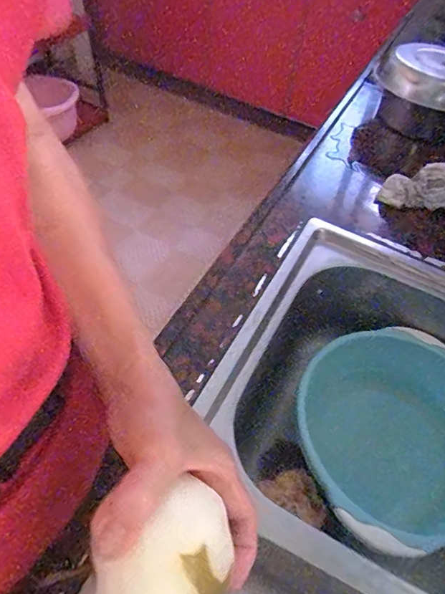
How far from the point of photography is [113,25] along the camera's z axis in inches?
70.13

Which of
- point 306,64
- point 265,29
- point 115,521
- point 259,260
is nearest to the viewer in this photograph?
point 115,521

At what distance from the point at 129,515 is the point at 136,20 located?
202.4 cm

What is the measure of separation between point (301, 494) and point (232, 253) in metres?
0.302

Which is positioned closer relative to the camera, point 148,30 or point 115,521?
point 115,521

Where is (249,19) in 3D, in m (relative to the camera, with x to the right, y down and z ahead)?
(0.106, -1.087, 1.728)

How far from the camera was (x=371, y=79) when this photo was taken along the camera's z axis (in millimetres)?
816

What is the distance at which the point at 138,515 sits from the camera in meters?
0.224

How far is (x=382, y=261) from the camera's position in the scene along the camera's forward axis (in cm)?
60.6

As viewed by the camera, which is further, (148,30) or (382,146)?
(148,30)

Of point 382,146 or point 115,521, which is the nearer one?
point 115,521

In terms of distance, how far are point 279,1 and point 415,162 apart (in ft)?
3.923

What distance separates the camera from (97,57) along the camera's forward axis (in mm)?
1792

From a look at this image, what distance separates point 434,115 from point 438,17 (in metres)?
0.749

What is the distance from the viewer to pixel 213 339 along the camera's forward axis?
1.670 feet

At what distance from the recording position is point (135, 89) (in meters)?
1.860

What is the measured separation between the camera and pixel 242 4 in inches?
67.21

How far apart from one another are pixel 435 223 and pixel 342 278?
16.6cm

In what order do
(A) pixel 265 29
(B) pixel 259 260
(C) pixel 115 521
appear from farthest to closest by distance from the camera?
(A) pixel 265 29 → (B) pixel 259 260 → (C) pixel 115 521

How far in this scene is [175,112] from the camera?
1899 mm

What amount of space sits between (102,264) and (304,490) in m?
0.354

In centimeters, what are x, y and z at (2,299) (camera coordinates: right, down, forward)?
(-12.3, 0.2, 25.8)

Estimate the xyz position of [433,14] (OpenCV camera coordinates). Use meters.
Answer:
(0.594, -0.792, 1.208)
